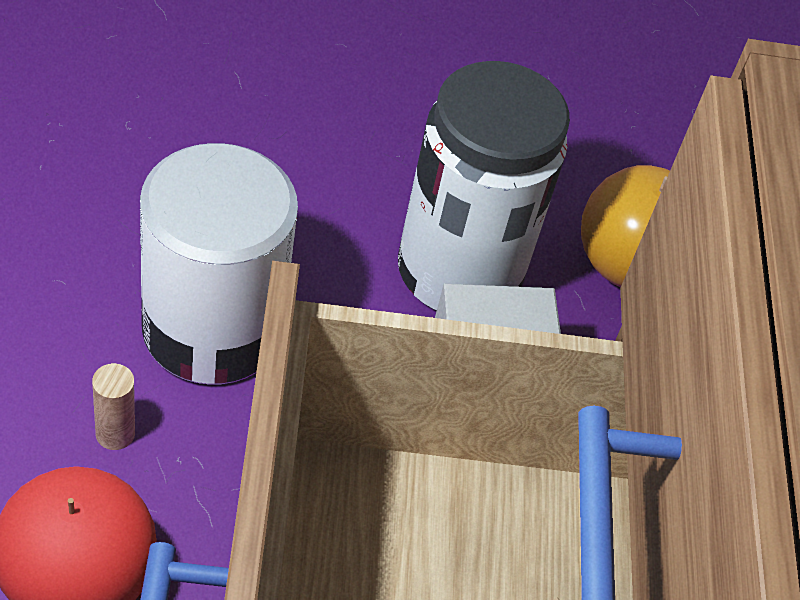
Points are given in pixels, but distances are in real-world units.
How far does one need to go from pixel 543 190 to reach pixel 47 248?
0.893 ft

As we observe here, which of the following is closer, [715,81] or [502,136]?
[715,81]

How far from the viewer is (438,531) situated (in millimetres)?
714

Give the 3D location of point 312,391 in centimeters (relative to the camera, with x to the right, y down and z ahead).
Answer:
(-4.2, 4.4, 69.9)

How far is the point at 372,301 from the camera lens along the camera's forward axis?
804 millimetres

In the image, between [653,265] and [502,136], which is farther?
[502,136]

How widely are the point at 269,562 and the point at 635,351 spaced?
0.169 m

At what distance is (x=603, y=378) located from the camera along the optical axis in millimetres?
676

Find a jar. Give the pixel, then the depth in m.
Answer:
(483, 179), 0.712 m

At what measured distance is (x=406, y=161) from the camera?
869 mm

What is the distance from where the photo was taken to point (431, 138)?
0.725m

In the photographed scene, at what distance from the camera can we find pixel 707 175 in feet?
1.710

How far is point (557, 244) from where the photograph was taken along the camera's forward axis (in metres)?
0.846

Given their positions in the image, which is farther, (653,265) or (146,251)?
(146,251)

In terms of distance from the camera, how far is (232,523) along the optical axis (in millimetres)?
713

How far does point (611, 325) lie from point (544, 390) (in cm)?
14.2

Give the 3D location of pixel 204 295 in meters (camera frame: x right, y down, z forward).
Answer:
(-0.092, -0.002, 0.692)

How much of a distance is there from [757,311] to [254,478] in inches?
8.23
